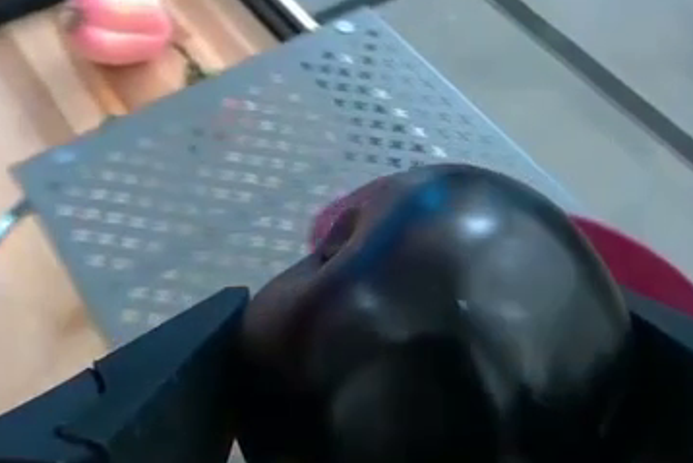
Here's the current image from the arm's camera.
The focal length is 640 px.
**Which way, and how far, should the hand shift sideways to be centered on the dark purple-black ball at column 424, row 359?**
Estimate: 0.5 cm left.

